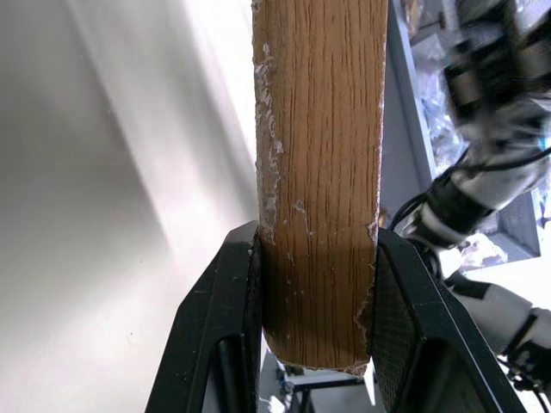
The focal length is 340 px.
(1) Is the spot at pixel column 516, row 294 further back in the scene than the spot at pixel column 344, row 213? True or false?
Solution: true
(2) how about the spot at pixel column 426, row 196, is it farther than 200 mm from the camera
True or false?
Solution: true
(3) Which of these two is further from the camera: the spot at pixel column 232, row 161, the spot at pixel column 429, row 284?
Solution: the spot at pixel column 232, row 161
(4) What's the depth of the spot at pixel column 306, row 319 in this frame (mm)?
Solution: 79 mm
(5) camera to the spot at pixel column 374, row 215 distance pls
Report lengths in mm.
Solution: 74 mm
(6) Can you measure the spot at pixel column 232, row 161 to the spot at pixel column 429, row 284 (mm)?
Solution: 244 mm
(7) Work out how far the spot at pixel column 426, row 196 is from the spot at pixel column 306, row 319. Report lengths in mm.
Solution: 324 mm
